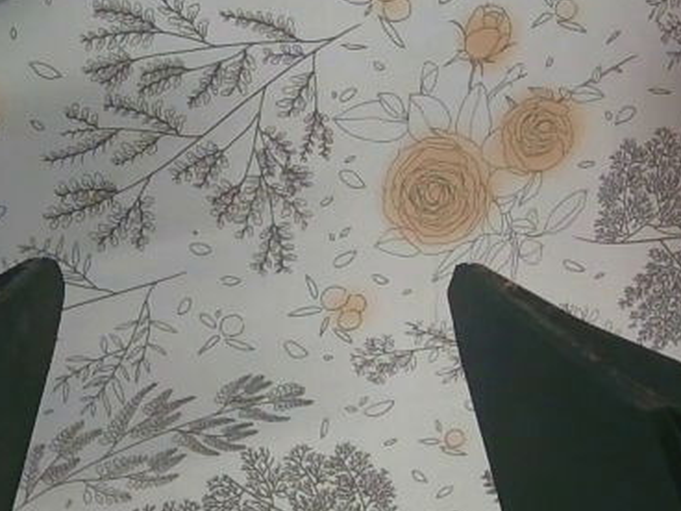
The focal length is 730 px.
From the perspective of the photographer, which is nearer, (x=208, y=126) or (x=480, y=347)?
(x=480, y=347)

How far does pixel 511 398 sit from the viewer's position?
4.84 inches

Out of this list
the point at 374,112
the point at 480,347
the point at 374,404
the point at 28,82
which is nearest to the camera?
the point at 480,347

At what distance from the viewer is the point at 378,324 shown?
0.264m

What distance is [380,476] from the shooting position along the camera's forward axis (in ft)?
0.911

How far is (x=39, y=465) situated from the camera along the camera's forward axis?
0.813ft

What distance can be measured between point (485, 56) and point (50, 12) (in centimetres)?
14.5

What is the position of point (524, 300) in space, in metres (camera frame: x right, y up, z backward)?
(0.030, -0.007, -0.125)

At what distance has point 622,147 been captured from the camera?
0.883 ft

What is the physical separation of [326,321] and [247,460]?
0.058 metres

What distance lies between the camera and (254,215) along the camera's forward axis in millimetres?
244

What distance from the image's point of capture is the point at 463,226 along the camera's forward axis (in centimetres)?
26.2

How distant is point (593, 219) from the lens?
273 mm

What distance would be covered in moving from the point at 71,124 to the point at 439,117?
124mm

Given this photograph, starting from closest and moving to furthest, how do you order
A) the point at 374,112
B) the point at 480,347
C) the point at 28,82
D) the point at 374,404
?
the point at 480,347 < the point at 28,82 < the point at 374,112 < the point at 374,404

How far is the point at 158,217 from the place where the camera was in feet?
0.779

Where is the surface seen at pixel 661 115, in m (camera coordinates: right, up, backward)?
(0.115, 0.051, -0.270)

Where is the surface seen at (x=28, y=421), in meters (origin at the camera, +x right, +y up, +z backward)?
(-0.057, -0.030, -0.130)

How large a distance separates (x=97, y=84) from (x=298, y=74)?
0.216ft

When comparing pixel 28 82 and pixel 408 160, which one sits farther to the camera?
pixel 408 160

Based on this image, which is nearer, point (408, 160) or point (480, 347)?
point (480, 347)

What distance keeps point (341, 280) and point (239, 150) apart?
0.058m

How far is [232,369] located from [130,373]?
1.38 inches
